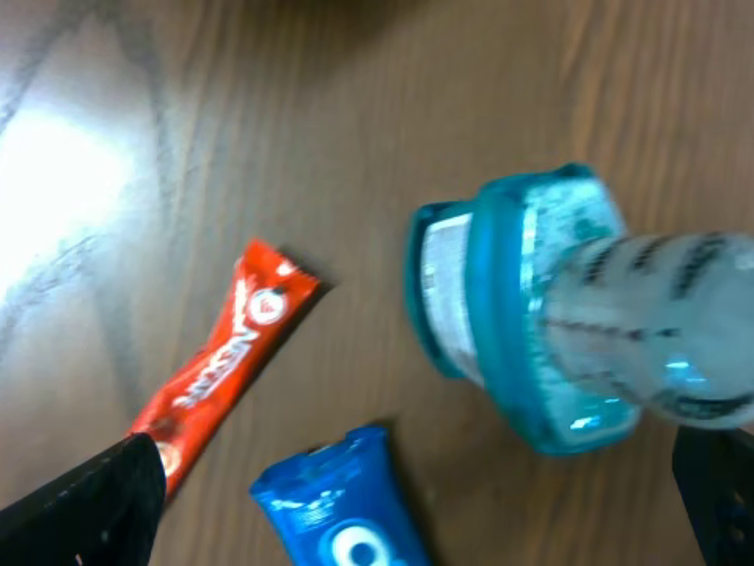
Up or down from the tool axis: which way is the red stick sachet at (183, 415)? In the end effector's frame, pointing straight at the red stick sachet at (183, 415) requires the gripper to move down.
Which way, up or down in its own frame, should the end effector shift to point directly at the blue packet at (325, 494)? In the tool frame, pointing straight at the blue packet at (325, 494) requires the gripper to move down.
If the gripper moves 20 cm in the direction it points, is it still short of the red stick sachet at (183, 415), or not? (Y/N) N
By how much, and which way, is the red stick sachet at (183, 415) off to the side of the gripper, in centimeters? For the red stick sachet at (183, 415): 9.4 cm left.
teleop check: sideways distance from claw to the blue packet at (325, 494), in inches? 1.3 in left, approximately.
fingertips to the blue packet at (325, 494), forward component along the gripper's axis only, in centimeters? 8.6 cm.
